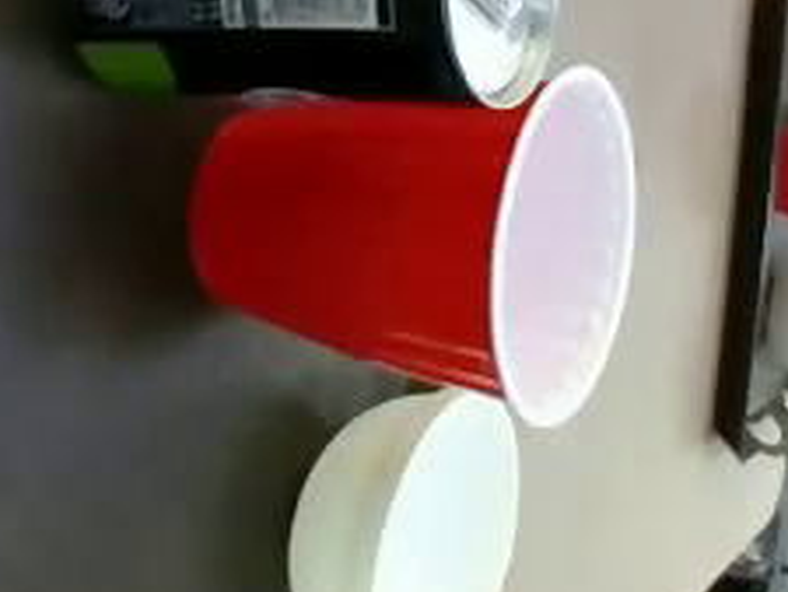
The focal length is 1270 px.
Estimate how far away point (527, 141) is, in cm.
29.9
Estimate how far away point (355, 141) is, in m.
0.33
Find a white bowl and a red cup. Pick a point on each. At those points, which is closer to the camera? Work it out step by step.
White bowl: at (404, 520), depth ≈ 39.9 cm
Red cup: at (453, 246), depth ≈ 30.3 cm
Compare the depths: 30.3 < 39.9
Closer to the camera: red cup
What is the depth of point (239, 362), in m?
0.39
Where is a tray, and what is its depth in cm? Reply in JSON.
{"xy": [117, 439], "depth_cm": 34.5}
